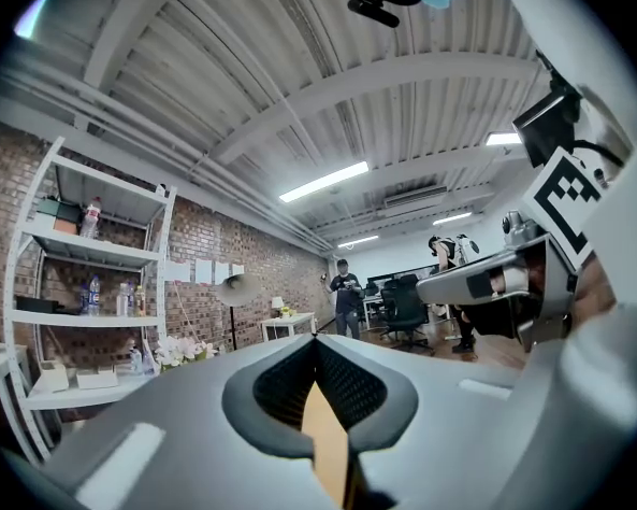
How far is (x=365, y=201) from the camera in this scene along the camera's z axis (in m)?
3.51

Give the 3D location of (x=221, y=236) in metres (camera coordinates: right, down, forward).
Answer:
(-1.327, -0.260, 2.005)

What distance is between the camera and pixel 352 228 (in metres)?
4.34

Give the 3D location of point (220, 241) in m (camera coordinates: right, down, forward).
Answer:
(-1.319, -0.182, 1.971)

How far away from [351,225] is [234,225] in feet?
9.46

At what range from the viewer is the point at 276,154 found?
6.438 feet

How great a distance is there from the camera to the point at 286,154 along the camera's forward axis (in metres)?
2.00

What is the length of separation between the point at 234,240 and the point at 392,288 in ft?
8.80

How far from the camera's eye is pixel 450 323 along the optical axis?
267.1 centimetres

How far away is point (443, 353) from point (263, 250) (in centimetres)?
322.6

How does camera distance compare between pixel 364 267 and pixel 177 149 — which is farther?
pixel 364 267

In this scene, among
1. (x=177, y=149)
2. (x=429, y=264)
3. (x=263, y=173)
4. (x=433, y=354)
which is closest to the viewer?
(x=177, y=149)

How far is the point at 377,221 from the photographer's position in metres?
3.94

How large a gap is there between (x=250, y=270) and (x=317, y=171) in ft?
6.26

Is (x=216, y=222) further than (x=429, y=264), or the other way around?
(x=429, y=264)

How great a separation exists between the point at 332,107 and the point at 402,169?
61.11 inches

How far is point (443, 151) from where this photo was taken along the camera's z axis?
2.08 meters

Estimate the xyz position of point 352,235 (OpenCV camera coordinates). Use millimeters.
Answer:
(1085, -627, 5027)

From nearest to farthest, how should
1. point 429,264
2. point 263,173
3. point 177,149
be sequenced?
point 177,149
point 263,173
point 429,264

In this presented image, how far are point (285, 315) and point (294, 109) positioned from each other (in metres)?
2.82

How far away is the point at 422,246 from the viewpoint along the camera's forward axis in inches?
174.83

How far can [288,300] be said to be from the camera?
10.414 ft

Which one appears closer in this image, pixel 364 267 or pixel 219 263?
pixel 219 263
